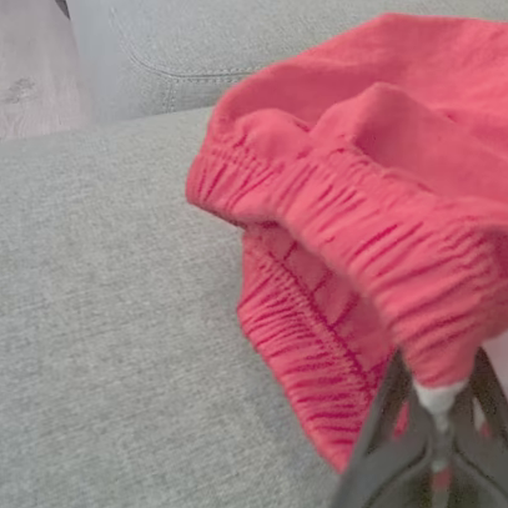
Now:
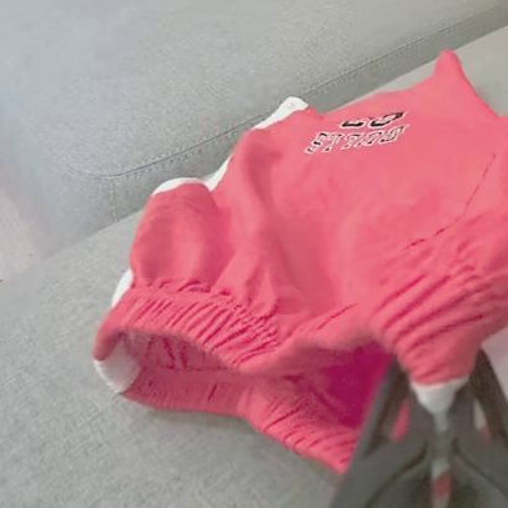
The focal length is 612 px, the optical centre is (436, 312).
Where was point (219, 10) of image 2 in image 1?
out of view
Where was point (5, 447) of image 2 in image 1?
out of view
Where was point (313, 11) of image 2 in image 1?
out of view
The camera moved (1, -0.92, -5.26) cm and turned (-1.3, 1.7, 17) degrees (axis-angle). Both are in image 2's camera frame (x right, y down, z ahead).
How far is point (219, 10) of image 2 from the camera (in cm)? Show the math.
In image 1: out of view, so can't triangulate
Depth by eye ~ 69.3 cm
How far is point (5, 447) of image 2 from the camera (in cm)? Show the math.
In image 1: out of view, so can't triangulate
Depth by eye ~ 22.3 cm
